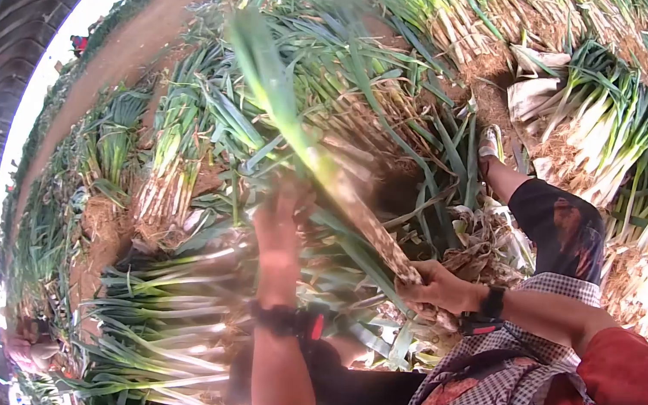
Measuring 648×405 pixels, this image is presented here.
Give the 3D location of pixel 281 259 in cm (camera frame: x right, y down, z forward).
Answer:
(-5.1, 6.9, 31.3)

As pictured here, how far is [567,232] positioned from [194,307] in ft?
3.723

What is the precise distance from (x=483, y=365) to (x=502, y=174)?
0.537m

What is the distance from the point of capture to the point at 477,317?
0.325 meters

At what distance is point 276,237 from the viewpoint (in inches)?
12.54

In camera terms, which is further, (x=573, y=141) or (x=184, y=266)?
(x=184, y=266)

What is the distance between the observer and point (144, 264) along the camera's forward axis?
105.6 centimetres

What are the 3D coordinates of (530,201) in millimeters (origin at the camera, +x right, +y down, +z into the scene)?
(471, -7, 472)

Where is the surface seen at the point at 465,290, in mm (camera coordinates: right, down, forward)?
(197, 124, 319)

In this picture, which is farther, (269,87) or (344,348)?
(344,348)

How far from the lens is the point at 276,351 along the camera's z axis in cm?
27.2

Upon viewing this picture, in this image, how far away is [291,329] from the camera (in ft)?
0.966

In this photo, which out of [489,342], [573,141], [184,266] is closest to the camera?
[489,342]

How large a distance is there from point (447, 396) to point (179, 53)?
92.26 inches

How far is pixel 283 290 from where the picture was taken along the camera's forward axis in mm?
305

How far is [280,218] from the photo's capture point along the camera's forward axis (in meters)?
0.326

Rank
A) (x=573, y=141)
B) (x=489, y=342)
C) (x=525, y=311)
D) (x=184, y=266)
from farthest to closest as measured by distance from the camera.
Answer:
(x=184, y=266)
(x=573, y=141)
(x=489, y=342)
(x=525, y=311)

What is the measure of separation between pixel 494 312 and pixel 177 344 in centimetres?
91.5

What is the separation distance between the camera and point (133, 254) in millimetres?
1136

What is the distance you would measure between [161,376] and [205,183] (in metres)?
0.825

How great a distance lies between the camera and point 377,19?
1.052 metres

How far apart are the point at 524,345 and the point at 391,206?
0.509 meters

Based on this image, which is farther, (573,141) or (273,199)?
(573,141)
